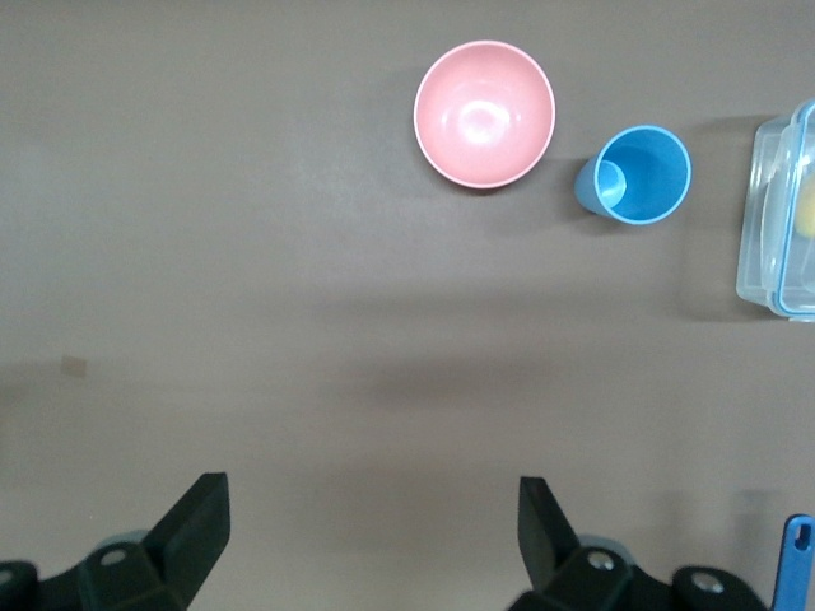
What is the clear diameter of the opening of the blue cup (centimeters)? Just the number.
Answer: 7.5
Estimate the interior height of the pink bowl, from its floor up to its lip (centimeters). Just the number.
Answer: 4.0
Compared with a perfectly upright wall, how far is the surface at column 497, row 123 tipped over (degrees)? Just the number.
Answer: 78
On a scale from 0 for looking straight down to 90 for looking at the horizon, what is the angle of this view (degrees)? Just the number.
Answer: 9
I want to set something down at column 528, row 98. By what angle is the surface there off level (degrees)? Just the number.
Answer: 50
